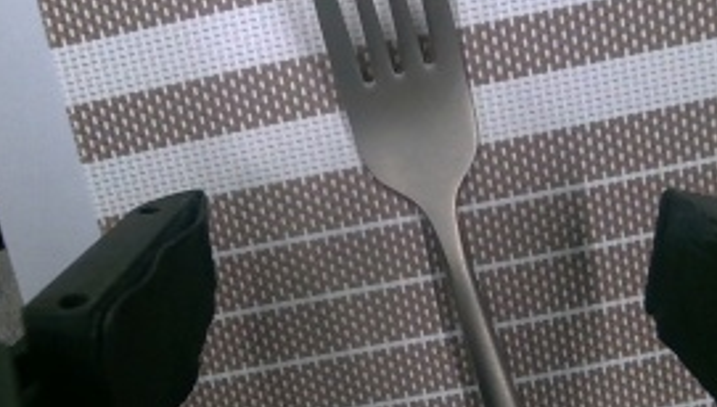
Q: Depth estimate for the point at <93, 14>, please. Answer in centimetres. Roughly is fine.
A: 11 centimetres
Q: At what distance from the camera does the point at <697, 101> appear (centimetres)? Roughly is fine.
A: 11 centimetres
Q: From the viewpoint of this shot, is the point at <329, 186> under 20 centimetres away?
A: yes
